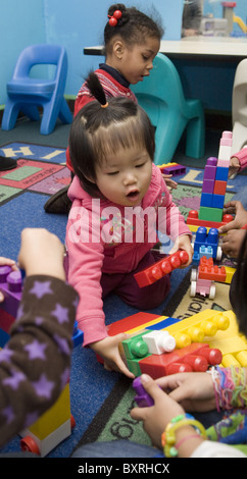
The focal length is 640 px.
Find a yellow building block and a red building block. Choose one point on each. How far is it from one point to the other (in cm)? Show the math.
Yellow building block: pixel (198, 327), depth ≈ 99.4 cm
Red building block: pixel (181, 361), depth ≈ 92.9 cm
Difference in the image plane ≈ 5.1 cm
Depth difference = 99.4 - 92.9 = 6.5 cm
Straight-line distance = √(difference in the image plane² + depth difference²) = √(5.1² + 6.5²) = 8.3 cm
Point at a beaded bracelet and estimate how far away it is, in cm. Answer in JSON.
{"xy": [173, 429], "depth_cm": 76.1}
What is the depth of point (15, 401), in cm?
64.7
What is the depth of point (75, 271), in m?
1.02
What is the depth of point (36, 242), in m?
0.72
